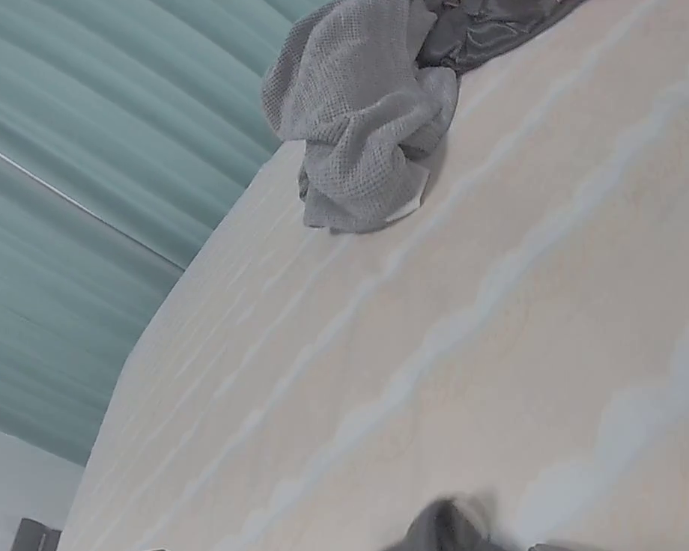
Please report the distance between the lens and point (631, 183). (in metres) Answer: I'd say 0.128 metres.
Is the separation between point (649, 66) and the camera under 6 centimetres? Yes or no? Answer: No.
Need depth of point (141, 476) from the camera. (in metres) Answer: It's about 0.357 metres away.
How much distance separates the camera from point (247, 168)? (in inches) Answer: I'd say 56.2 inches.
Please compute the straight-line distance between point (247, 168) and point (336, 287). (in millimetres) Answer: ~1288 millimetres
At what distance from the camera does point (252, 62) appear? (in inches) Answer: 50.7 inches.
